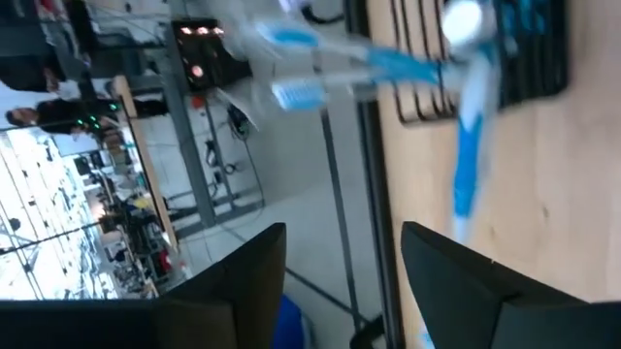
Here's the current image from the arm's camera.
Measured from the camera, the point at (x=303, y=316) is 263 cm away.
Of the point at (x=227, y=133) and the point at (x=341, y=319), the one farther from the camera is the point at (x=227, y=133).
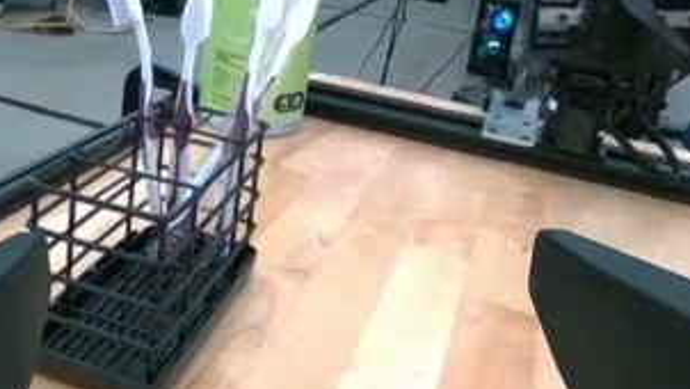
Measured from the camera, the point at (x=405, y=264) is 53 cm away.
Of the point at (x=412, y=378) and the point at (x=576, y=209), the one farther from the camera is the point at (x=576, y=209).
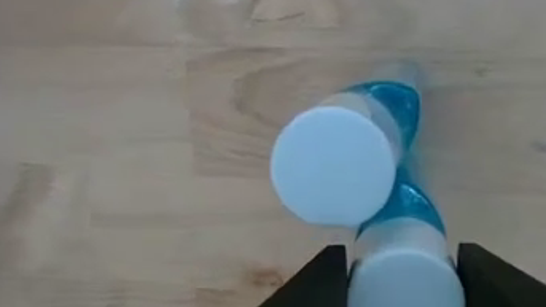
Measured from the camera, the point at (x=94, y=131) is 21 cm away.
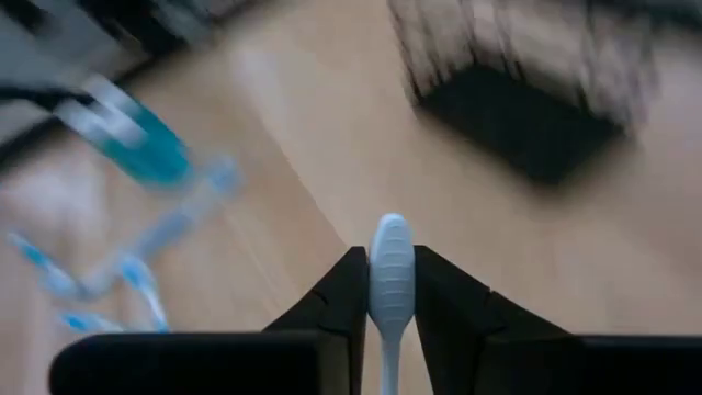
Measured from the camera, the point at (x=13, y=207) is 48 cm away.
